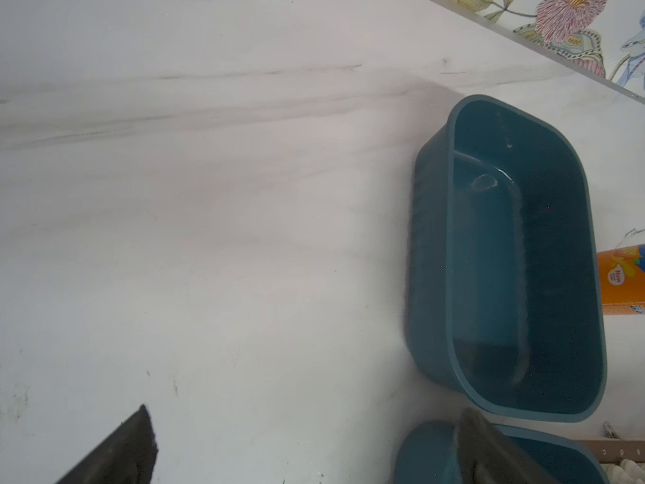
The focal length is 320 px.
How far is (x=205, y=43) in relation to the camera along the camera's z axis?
27.5cm

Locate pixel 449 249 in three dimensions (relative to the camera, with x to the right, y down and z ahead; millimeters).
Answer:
(92, 5, 239)

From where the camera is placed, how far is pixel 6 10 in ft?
0.727

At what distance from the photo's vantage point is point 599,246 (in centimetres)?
41.9

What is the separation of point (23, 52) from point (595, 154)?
2.082 ft

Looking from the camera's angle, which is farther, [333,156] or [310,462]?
[333,156]

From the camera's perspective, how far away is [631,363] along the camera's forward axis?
390 mm

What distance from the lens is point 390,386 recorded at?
0.883 feet

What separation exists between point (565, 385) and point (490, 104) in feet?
0.781

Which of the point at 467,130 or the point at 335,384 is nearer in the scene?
the point at 335,384

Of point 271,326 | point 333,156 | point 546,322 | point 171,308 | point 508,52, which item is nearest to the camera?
point 171,308

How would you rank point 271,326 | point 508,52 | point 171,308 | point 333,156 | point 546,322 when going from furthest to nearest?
point 508,52, point 546,322, point 333,156, point 271,326, point 171,308

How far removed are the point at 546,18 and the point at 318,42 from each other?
1.225 ft

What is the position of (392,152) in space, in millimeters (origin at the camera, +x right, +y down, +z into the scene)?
(69, -83, 327)

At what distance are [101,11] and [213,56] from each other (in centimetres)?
8.8

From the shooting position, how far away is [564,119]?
0.451 metres

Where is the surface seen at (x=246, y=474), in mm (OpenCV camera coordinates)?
(-53, 148, 214)

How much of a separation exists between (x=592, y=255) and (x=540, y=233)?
52 millimetres

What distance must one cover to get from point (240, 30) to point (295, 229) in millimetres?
180

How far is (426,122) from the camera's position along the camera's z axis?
35.4cm

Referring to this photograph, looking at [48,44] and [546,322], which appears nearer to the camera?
[48,44]

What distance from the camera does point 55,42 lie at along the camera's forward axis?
0.752 feet

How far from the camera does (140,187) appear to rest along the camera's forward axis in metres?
0.229
